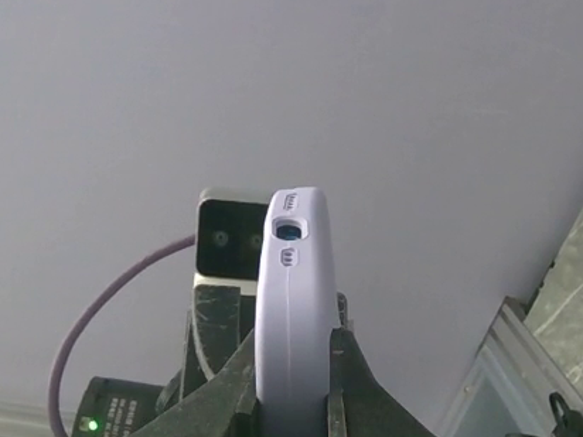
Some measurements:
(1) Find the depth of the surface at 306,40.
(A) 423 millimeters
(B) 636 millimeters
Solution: (B)
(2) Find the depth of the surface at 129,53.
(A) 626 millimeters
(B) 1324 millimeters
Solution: (A)
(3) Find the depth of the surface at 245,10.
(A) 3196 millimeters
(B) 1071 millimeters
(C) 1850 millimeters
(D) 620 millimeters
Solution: (D)
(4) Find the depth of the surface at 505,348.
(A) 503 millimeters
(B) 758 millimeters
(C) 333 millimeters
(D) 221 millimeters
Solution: (B)
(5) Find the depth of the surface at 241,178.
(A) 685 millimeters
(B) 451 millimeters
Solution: (A)
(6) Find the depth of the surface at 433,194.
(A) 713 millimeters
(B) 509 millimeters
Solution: (A)
